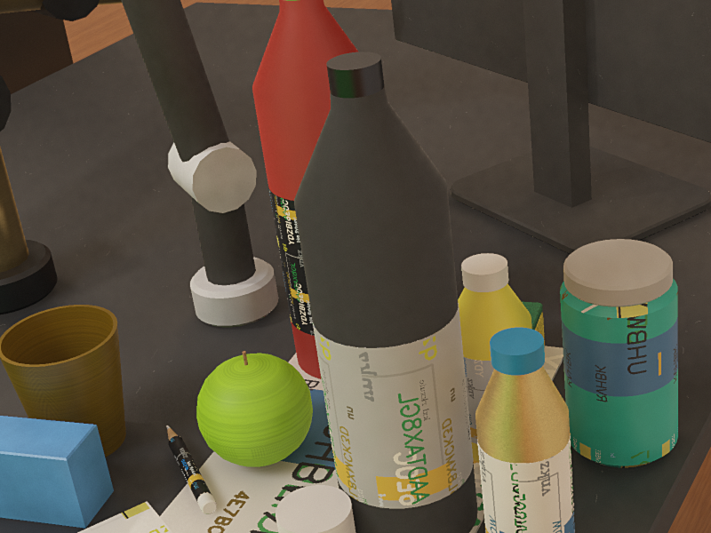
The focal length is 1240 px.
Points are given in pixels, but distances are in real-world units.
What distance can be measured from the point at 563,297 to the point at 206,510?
0.913 ft

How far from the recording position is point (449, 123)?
1.444 meters

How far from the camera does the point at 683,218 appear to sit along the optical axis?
3.763 feet

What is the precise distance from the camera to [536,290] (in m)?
1.069

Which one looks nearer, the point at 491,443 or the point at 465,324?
the point at 491,443

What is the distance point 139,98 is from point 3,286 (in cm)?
58.3

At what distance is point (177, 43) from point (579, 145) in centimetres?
40.2

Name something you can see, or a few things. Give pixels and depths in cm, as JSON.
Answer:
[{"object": "cup", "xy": [73, 379], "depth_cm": 87.4}, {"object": "monitor", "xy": [566, 75], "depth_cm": 112.1}]

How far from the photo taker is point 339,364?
0.726m

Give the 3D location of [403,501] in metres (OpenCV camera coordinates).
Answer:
(0.029, 0.143, 0.758)

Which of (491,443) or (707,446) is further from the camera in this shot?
(707,446)

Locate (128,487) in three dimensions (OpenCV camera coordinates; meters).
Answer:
(-0.162, 0.157, 0.886)

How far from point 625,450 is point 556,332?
192 mm

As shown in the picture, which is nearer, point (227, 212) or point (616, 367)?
point (616, 367)

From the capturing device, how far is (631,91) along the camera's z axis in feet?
3.592

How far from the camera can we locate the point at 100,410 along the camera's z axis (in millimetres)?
901

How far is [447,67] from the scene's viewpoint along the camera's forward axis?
1.623m

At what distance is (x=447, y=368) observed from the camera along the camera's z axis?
732 millimetres
